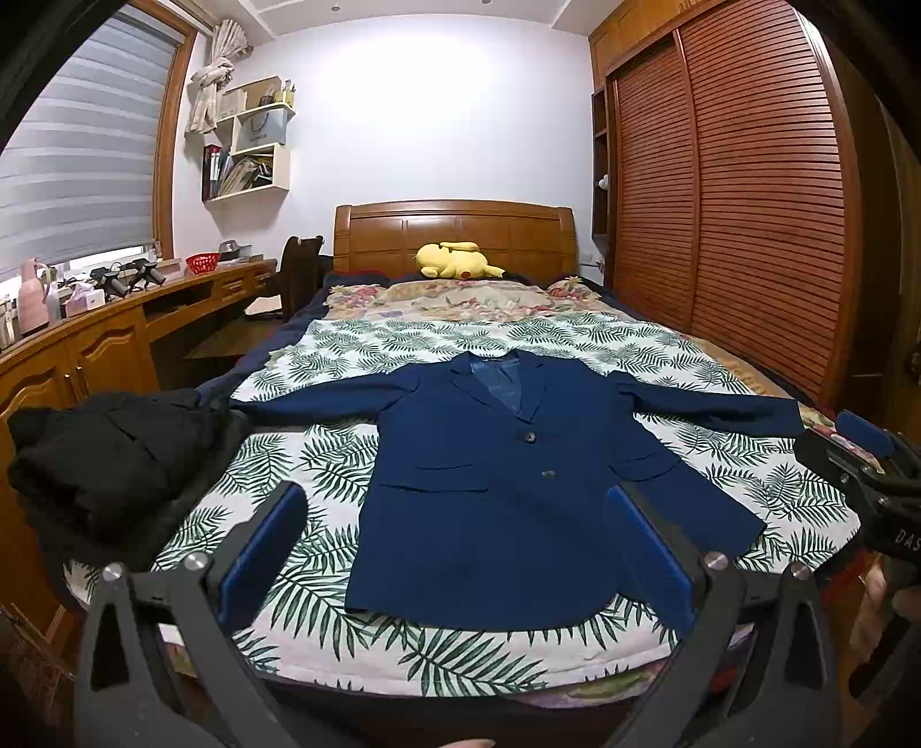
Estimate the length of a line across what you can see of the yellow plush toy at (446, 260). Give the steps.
Real size ≈ 38.7 cm
Opposite edges: (416, 260), (486, 260)
Size in pixels = 486 − 416 = 70 px
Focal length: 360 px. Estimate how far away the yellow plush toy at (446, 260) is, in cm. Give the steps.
Depth = focal length × real size / size in pixels = 360 × 38.7 / 70 = 199.0 cm
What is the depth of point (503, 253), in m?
2.032
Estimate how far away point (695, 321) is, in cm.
114.1
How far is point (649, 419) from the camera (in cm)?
59.8
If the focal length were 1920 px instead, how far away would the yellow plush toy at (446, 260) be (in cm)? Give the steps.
Depth = focal length × real size / size in pixels = 1920 × 38.7 / 70 = 1061.5 cm
